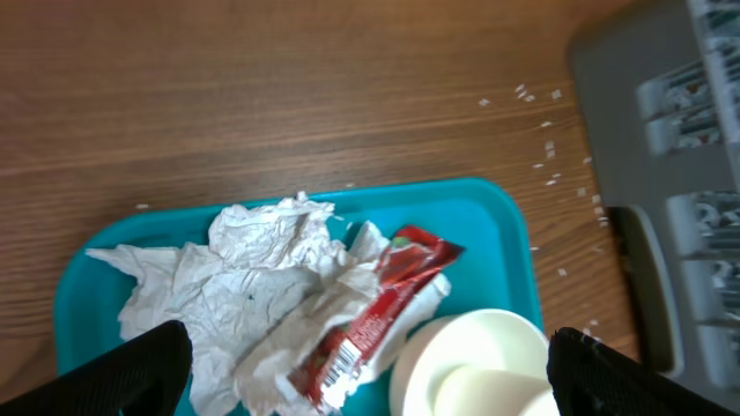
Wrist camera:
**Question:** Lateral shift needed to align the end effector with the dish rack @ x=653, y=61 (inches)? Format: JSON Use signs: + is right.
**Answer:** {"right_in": 9}

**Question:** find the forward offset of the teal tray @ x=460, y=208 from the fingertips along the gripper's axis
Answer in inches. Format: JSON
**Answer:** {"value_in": 8}

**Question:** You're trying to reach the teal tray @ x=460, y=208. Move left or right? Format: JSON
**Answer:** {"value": "right"}

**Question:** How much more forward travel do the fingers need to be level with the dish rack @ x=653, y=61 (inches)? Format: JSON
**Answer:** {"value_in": 9}

